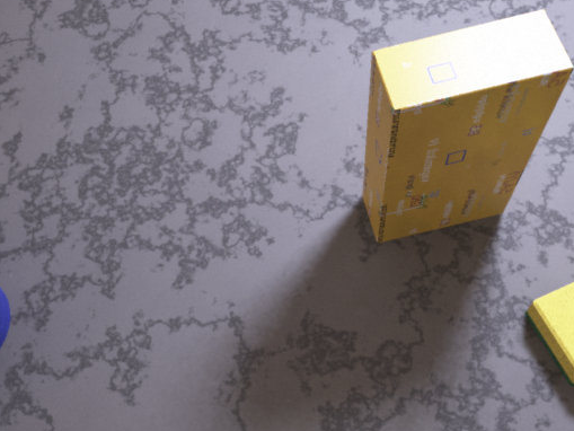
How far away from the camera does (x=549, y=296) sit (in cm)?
47.0

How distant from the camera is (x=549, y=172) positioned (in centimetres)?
54.0

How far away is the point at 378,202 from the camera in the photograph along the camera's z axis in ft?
1.565

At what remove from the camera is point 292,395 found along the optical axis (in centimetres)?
47.9

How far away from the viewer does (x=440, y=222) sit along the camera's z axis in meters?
0.516

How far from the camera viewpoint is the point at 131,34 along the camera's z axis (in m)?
0.629

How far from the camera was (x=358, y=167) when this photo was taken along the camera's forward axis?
1.814 ft

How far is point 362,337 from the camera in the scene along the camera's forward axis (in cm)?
49.3
